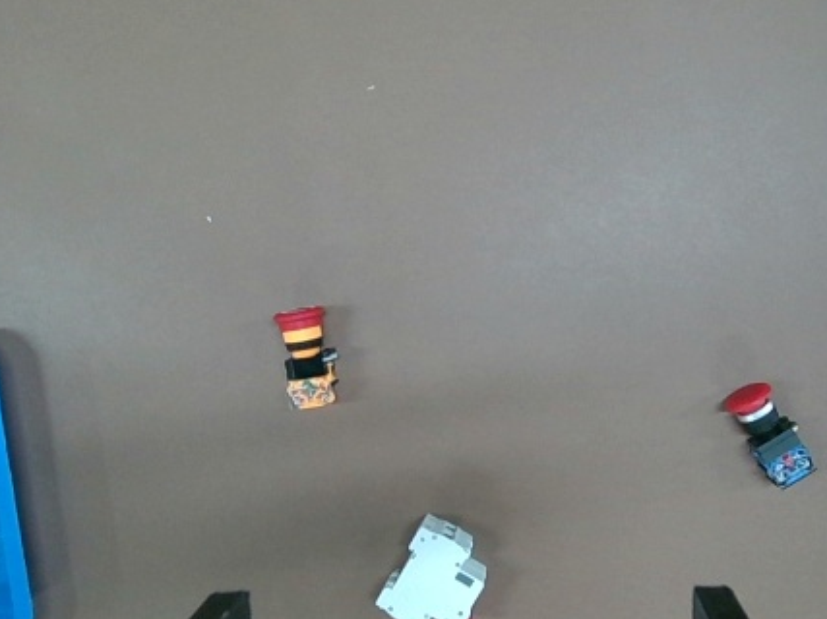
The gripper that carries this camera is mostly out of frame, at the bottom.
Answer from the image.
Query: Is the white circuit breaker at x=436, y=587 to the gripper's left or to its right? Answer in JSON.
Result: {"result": "left"}
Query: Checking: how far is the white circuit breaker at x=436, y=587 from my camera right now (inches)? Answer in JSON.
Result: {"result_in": 22.9}
